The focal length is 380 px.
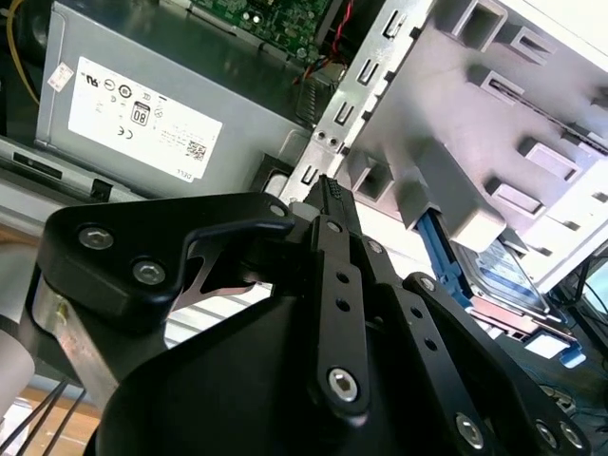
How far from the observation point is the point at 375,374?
7.9cm

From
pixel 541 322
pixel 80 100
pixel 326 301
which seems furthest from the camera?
pixel 541 322

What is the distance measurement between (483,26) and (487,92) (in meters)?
0.052

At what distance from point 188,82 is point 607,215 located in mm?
443

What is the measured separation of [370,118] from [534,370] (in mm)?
1876

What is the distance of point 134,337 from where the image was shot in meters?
0.073

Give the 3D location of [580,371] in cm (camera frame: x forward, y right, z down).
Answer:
(172.0, 128.6, 67.6)

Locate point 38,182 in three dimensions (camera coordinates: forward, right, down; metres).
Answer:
(0.216, -0.153, -0.025)

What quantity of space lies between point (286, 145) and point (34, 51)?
0.270 meters

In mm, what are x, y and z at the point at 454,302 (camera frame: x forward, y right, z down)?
(113, 46, 23)

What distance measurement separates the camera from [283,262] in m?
0.113

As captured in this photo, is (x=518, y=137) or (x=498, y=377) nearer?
(x=498, y=377)

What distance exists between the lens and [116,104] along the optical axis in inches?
7.88

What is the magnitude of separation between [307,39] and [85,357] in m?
0.297

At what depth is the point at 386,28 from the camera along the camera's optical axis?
0.534 feet

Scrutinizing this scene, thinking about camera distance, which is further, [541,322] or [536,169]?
[536,169]

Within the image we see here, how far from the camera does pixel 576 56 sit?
31.2 cm

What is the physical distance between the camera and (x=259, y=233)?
0.350 ft

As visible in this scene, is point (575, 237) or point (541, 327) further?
point (575, 237)

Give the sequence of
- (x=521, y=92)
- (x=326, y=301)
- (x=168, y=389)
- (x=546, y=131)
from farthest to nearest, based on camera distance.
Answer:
(x=546, y=131) > (x=521, y=92) > (x=326, y=301) > (x=168, y=389)

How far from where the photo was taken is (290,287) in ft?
0.360

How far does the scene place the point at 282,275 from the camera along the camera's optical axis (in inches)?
4.46
